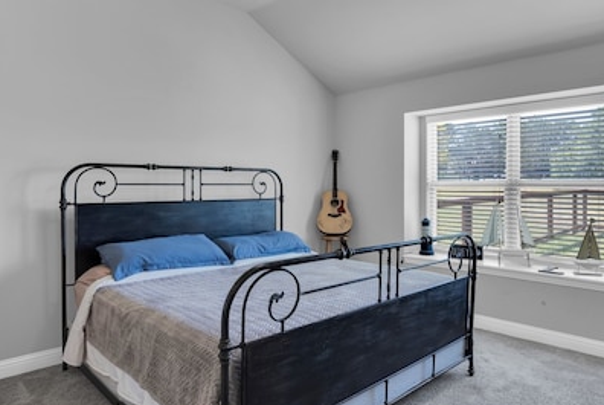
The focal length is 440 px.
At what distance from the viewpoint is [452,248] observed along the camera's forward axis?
2889 mm

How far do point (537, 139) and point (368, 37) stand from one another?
1.63 meters

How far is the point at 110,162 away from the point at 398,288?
7.28 feet

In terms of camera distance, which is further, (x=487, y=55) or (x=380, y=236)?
(x=380, y=236)

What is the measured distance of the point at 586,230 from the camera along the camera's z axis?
317 centimetres

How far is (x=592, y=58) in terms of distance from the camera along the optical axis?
2.88m

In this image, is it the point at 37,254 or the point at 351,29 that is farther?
the point at 351,29

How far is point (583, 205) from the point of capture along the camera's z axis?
3220 millimetres

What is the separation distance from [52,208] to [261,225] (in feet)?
5.20

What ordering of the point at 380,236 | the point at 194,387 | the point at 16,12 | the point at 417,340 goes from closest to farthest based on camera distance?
the point at 194,387 → the point at 417,340 → the point at 16,12 → the point at 380,236

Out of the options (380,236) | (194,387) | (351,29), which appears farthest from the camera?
(380,236)

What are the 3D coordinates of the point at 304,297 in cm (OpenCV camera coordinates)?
(2, 48, 228)

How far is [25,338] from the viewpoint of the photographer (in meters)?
3.01

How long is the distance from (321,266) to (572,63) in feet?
7.58

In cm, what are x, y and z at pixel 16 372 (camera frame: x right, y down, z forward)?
(-176, 105, 295)

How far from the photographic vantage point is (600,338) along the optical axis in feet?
9.60

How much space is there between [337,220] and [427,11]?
6.96 feet

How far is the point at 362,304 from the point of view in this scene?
6.90 feet

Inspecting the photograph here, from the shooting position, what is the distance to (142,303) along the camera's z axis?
227 centimetres

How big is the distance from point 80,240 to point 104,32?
145cm

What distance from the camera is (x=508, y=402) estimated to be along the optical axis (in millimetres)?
2361

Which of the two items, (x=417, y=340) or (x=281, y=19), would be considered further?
(x=281, y=19)

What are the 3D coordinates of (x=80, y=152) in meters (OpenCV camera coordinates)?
(-1.49, -0.35, 3.15)
